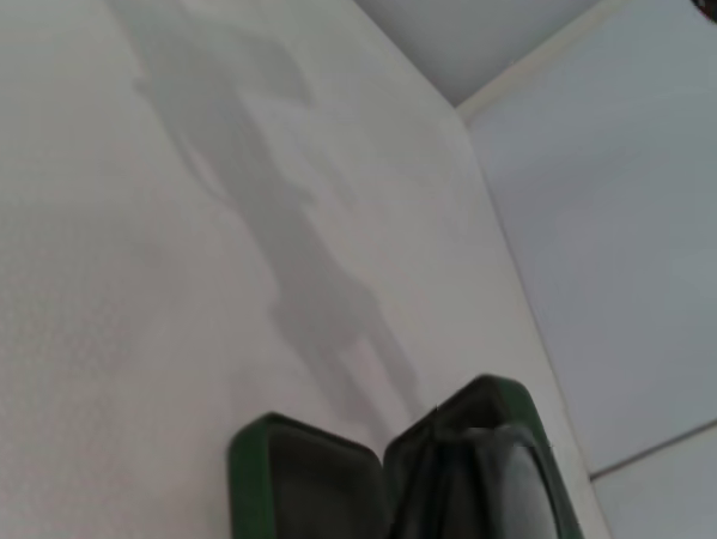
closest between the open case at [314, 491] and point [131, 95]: The open case at [314, 491].
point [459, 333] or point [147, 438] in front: Point [147, 438].
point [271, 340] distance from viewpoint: 0.268 metres.
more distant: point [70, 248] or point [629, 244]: Point [629, 244].
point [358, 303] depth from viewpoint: 0.336 metres.
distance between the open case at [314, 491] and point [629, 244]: 0.364 metres.
